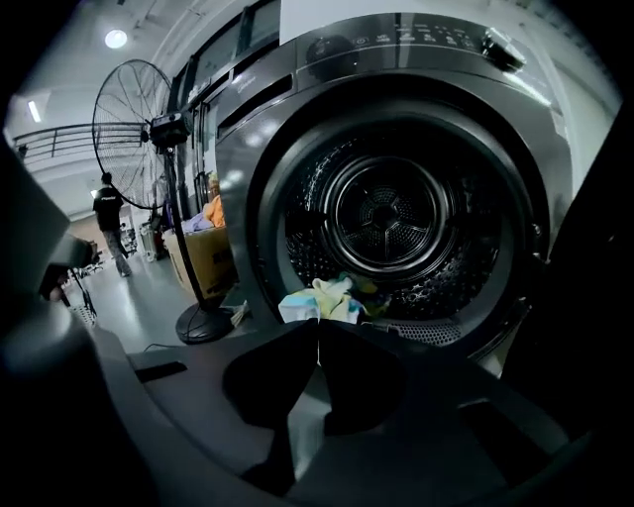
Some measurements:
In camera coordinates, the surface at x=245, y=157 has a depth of 19 cm.
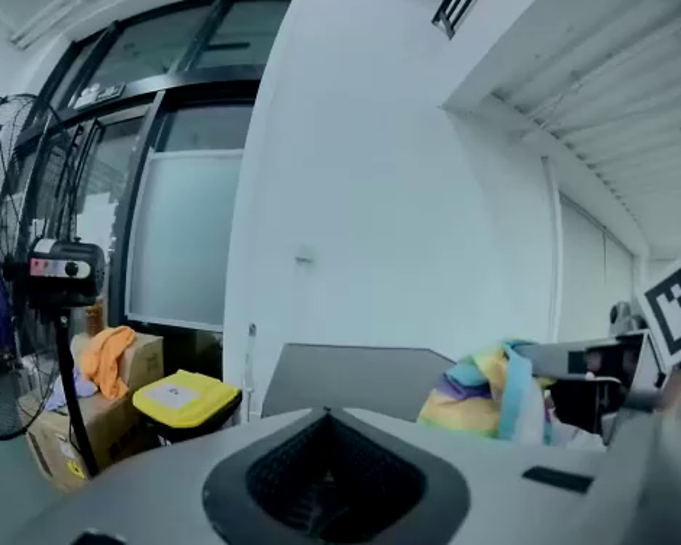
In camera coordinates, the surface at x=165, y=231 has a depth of 127 cm.
